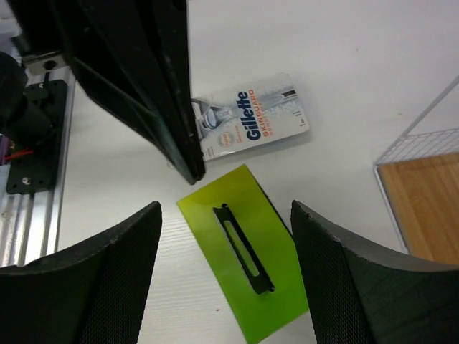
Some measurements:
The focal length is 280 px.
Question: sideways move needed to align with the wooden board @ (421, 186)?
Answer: 23.8cm right

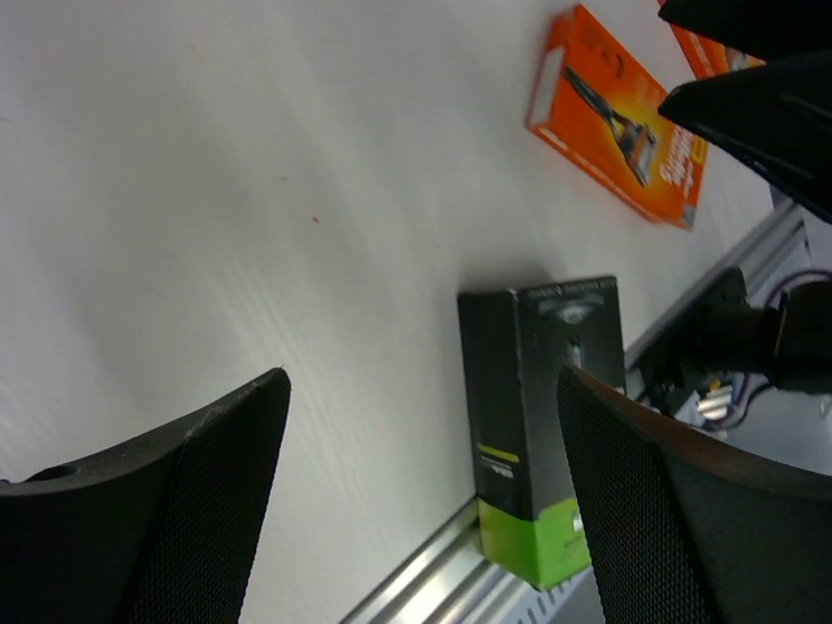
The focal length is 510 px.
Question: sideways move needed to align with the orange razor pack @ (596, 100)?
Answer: 13.1cm right

